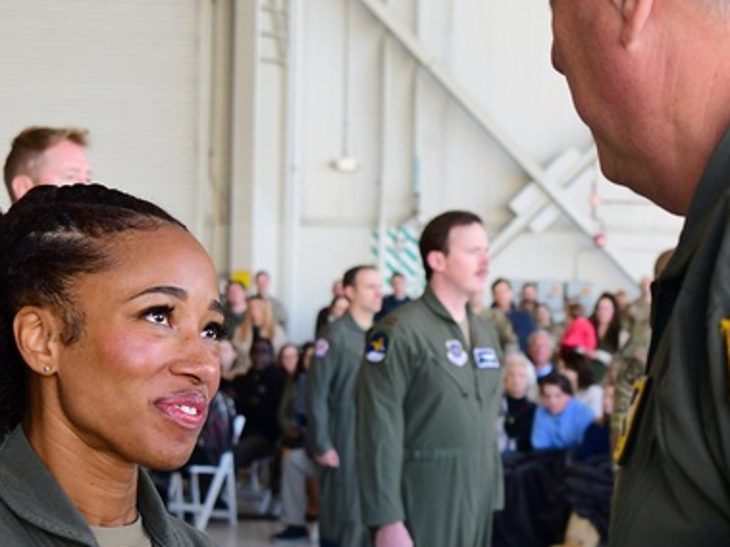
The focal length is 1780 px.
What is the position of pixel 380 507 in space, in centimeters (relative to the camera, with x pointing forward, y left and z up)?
(600, -5, -79)

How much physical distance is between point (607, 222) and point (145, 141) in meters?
4.93

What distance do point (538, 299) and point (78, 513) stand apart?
53.1ft

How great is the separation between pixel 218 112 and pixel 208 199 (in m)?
0.92

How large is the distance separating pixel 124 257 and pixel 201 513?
11.8 meters

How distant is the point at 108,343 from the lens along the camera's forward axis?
217 cm

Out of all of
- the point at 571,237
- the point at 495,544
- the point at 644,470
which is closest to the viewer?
the point at 644,470

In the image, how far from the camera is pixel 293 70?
61.0ft

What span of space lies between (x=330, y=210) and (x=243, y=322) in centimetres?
342

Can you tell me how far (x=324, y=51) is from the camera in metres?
18.8

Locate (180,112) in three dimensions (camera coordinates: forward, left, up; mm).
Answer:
(19075, 1945, 1690)

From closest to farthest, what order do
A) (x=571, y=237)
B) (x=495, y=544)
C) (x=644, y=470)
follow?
(x=644, y=470) → (x=495, y=544) → (x=571, y=237)

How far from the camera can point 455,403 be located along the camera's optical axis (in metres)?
6.13

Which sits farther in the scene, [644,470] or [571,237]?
[571,237]

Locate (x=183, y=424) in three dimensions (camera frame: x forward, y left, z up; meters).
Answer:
(2.19, 0.22, -0.19)

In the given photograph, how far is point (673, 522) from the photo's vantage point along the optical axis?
4.44 ft

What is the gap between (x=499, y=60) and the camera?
61.4 ft

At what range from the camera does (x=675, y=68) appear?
58.5 inches

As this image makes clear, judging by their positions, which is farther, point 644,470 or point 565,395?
point 565,395

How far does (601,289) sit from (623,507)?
1722 centimetres

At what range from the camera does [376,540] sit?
19.5 feet

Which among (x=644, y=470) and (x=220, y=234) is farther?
(x=220, y=234)

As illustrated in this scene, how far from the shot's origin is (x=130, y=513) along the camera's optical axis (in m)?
2.22
